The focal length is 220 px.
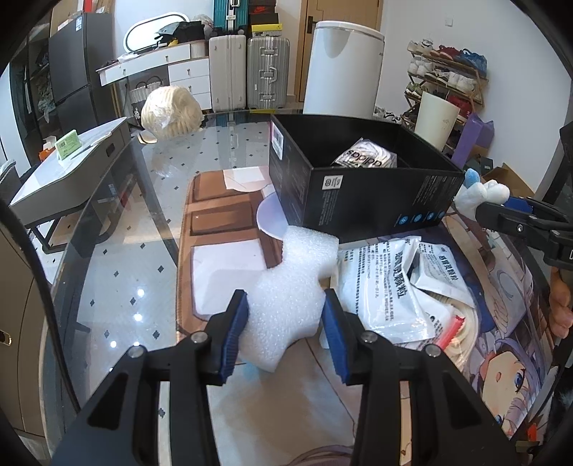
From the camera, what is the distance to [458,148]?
3.438ft

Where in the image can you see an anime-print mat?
(502,359)

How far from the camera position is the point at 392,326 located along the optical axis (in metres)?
0.100

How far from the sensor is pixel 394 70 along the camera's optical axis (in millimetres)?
1593

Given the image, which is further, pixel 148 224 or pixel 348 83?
pixel 348 83

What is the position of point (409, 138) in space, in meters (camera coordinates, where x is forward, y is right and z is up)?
(0.226, 0.157, 0.126)

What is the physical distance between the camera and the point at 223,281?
0.504 ft

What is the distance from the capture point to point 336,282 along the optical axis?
147 mm

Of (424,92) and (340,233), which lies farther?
(424,92)

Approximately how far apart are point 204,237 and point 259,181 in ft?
0.316

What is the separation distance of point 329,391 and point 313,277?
71 mm

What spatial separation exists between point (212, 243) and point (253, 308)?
0.087 metres

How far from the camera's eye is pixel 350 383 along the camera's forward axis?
64mm

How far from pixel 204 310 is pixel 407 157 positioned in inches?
11.01

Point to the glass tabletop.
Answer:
[118,279]

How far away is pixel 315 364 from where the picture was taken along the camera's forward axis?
118 millimetres

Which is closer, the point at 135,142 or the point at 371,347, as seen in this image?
the point at 371,347

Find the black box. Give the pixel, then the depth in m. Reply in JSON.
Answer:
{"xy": [359, 204], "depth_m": 0.152}

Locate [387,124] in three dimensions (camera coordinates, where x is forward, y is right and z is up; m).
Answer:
(0.229, 0.128, 0.143)

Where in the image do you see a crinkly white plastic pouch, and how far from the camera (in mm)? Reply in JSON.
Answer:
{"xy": [391, 287], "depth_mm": 120}

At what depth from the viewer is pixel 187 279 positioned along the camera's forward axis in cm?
15.1
